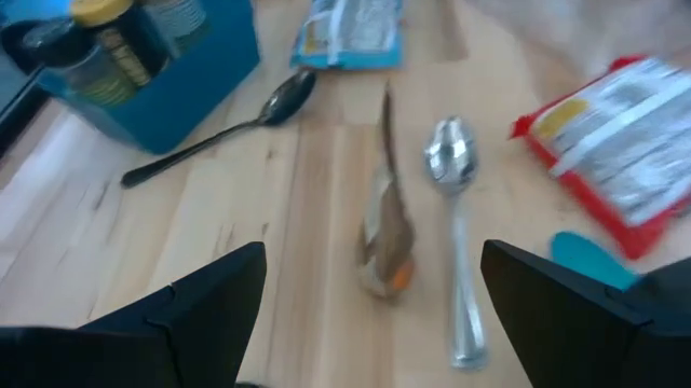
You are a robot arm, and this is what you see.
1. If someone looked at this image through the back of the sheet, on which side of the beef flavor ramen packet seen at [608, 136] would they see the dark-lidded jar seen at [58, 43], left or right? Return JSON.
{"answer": "right"}
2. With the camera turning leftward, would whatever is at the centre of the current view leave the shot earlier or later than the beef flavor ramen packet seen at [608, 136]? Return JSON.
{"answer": "later"}
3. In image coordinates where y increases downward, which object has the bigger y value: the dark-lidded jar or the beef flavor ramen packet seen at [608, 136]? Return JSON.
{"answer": "the beef flavor ramen packet"}
